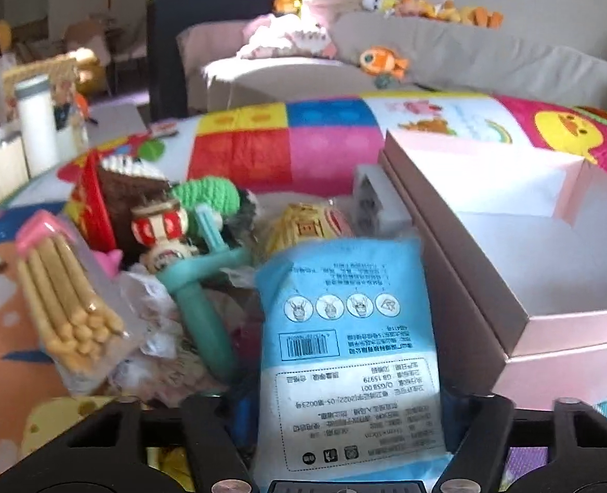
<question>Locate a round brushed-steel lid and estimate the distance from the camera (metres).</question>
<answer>No round brushed-steel lid visible.</answer>
<question>From the camera's point of view, which is nearer: pixel 182,74 or the teal handled toy?</question>
<answer>The teal handled toy.</answer>
<question>In terms of depth, which comes first from the camera: the open pink box located at 567,272 or pixel 209,436?</question>
<answer>Pixel 209,436.</answer>
<question>Tell me how much more distant pixel 353,66 is than pixel 171,211. No need to be exact.</question>
<answer>Around 1.39 metres.</answer>
<question>Find the white bottle. Give the pixel, then the depth in metres.</question>
<answer>37,121, 0.51 metres</answer>
<question>Depth reading at pixel 281,25? No need to be exact.</question>
<answer>Around 1.80 metres.</answer>
